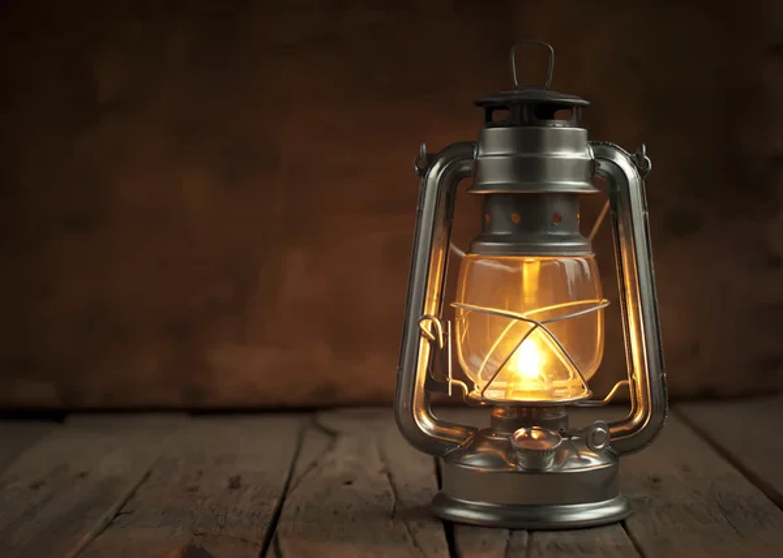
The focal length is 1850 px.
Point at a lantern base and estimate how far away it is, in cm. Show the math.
Location: (529, 492)
Edge pixels: (443, 484), (625, 499)
Size in the image = √((625 − 443)² + (499 − 484)²) = 183 px
True size ≈ 9.8 cm
Distance from the camera = focal length × true size / size in the image = 1850 × 9.8 / 183 = 99.1 cm
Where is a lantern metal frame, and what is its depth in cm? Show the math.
Location: (493, 450)
Edge pixels: (529, 524), (537, 43)
Size in the image = √((537 − 529)² + (524 − 43)²) = 481 px
True size ≈ 26.0 cm
Distance from the camera = focal length × true size / size in the image = 1850 × 26.0 / 481 = 100.0 cm
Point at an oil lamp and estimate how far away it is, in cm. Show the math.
Location: (529, 320)
Edge pixels: (529, 527), (533, 42)
Size in the image = √((533 − 529)² + (527 − 42)²) = 485 px
True size ≈ 26.3 cm
Distance from the camera = focal length × true size / size in the image = 1850 × 26.3 / 485 = 100.3 cm
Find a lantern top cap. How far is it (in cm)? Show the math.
Location: (530, 90)
Edge pixels: (475, 102), (586, 101)
Size in the image = √((586 − 475)² + (102 − 101)²) = 111 px
True size ≈ 5.9 cm
Distance from the camera = focal length × true size / size in the image = 1850 × 5.9 / 111 = 98.3 cm
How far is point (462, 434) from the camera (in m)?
1.01
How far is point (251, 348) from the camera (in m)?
1.33
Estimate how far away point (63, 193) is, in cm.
131.8
